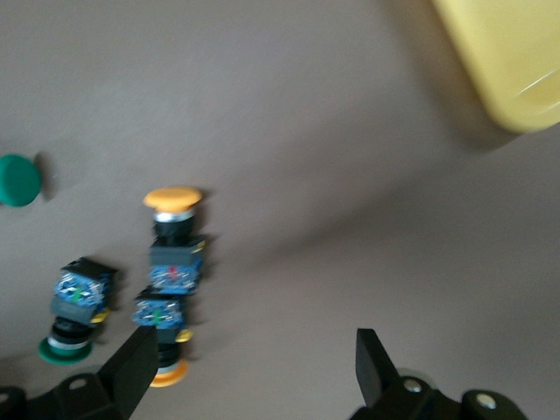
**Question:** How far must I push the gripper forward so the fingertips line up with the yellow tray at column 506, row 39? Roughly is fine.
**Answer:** Around 104 mm

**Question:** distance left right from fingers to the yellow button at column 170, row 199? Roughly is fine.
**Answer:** Left by 69 mm

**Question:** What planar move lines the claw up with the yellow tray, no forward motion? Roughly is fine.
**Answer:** Right by 178 mm / up by 176 mm

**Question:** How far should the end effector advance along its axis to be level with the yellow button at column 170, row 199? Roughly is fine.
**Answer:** Around 87 mm

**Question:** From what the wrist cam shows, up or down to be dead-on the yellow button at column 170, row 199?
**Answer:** Up

